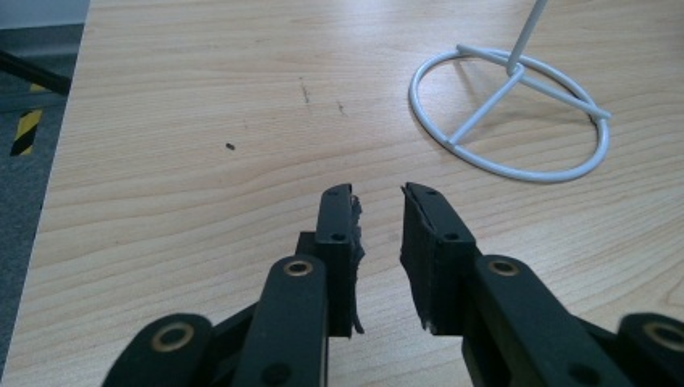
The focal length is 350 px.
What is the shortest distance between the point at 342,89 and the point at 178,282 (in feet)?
0.543

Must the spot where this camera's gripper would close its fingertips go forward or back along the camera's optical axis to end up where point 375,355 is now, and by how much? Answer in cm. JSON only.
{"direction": "forward", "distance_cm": 3.2}

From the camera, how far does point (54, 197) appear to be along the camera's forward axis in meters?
0.181

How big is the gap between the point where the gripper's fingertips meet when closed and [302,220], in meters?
0.076

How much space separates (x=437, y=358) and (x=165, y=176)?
0.166 m

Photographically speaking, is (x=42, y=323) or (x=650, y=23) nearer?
(x=42, y=323)

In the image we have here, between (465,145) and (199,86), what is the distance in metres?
0.185

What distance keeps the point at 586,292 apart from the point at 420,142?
11.9cm

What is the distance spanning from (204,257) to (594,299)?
18.8 cm

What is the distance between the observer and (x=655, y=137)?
242mm

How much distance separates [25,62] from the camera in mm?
1099

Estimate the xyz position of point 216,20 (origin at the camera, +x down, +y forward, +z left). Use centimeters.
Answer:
(-14.8, 29.7, 10.7)

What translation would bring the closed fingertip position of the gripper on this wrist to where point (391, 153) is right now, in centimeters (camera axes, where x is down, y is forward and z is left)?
(-3.2, 10.2, -2.0)

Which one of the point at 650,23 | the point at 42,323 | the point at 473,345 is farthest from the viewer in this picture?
the point at 650,23

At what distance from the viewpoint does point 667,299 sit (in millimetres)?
169

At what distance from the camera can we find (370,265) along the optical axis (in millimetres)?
170

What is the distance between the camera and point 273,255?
0.556 feet

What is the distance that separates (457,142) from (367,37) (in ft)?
0.449

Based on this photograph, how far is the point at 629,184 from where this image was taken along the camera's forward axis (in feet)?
0.701

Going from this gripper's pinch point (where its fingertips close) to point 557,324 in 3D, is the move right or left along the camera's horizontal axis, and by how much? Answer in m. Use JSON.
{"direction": "right", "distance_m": 0.025}

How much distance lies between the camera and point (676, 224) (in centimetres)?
19.7

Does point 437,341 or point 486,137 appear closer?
point 437,341

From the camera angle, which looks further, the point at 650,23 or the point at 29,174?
the point at 29,174

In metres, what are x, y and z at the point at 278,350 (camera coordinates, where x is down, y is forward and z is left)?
(0.024, 0.052, 0.010)

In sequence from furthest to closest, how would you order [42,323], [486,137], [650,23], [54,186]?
[650,23], [486,137], [54,186], [42,323]

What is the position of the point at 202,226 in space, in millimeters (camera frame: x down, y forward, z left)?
(17, 177, 71)

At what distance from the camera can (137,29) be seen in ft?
0.917
